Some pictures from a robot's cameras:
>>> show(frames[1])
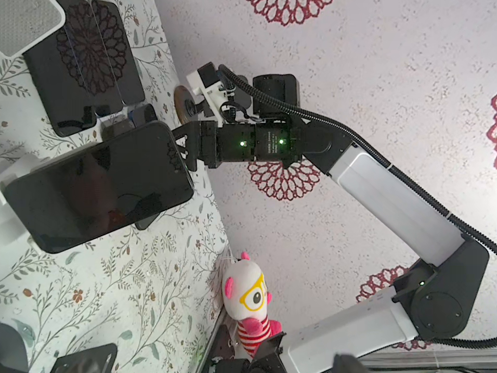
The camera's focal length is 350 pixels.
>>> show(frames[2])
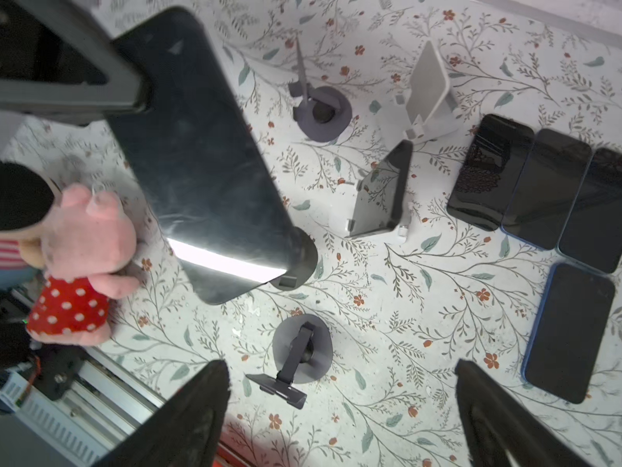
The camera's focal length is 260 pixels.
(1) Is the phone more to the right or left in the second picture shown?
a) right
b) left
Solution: a
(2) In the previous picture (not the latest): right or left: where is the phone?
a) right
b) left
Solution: b
